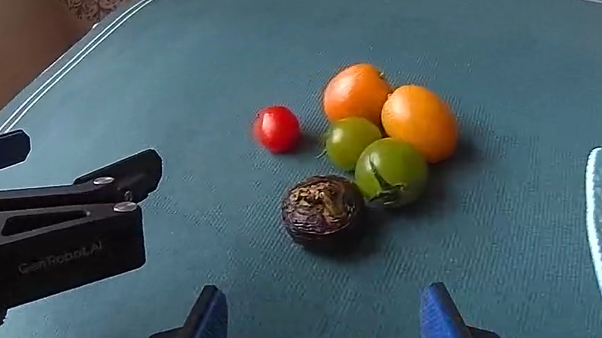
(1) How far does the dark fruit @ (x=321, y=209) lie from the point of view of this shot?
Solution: From the lens, the dark fruit @ (x=321, y=209) is about 19.1cm away.
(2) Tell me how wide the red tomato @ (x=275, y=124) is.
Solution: To fit around the red tomato @ (x=275, y=124), the fingers should spread 2.9cm.
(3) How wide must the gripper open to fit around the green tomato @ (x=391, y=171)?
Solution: The physical width of the green tomato @ (x=391, y=171) comes out to 3.4cm.
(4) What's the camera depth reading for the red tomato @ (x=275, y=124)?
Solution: In camera coordinates, the red tomato @ (x=275, y=124) has a depth of 24.3cm.
